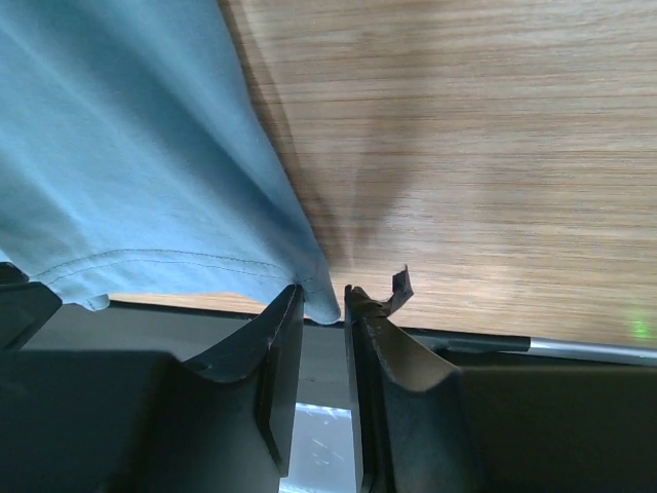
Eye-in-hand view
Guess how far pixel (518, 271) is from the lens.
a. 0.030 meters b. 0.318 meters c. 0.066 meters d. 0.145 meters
d. 0.145 meters
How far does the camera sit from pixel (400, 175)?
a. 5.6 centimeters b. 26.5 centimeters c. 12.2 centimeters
c. 12.2 centimeters
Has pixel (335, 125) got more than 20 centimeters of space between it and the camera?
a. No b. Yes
a. No
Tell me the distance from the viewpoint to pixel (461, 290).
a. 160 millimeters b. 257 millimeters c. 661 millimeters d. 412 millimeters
a. 160 millimeters
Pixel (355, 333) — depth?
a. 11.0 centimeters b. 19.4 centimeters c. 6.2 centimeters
a. 11.0 centimeters
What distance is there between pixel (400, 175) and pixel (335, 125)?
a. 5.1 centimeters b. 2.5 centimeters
b. 2.5 centimeters
